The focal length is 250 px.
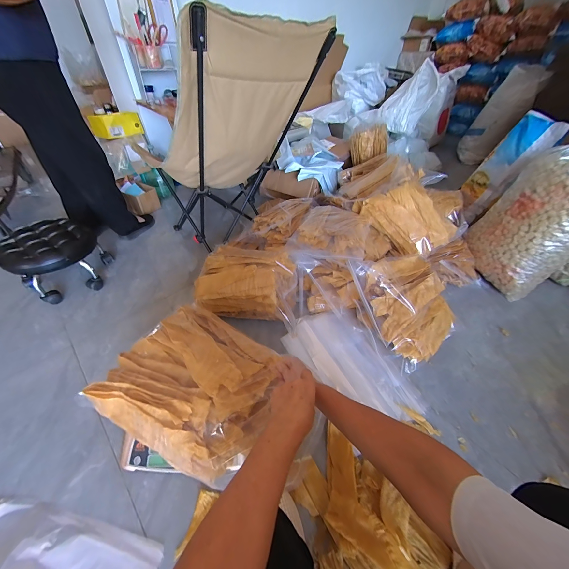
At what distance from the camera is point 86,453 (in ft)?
2.237

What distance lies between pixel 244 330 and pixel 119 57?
1.603 metres

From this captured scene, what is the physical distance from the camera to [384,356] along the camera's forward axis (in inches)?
34.88

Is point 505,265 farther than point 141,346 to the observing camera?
Yes

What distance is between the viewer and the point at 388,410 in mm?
791

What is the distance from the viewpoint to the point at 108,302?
1044 mm

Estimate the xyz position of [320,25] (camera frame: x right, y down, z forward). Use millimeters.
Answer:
(105, -758, 737)

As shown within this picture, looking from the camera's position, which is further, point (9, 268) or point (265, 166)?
point (265, 166)

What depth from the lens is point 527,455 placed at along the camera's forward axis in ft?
2.369

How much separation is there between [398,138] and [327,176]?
108.7 centimetres

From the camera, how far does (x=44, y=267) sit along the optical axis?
0.910m

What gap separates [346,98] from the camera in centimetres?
225.8

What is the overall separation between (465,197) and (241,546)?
189.2 centimetres

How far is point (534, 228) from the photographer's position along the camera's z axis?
38.17 inches

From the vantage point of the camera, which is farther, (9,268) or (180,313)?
(9,268)

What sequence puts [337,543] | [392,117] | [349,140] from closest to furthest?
1. [337,543]
2. [349,140]
3. [392,117]

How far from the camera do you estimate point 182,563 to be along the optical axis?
0.235 metres

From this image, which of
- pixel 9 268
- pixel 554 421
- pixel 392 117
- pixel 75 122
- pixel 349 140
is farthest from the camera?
pixel 392 117

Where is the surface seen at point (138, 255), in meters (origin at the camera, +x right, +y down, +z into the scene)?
(-0.748, -0.149, 1.290)

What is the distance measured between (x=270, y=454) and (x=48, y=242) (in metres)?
1.163

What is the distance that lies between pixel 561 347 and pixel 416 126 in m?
1.945

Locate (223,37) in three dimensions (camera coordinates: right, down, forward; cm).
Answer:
(-15.9, -64.4, 65.8)

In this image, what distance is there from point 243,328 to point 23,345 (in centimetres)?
76.9
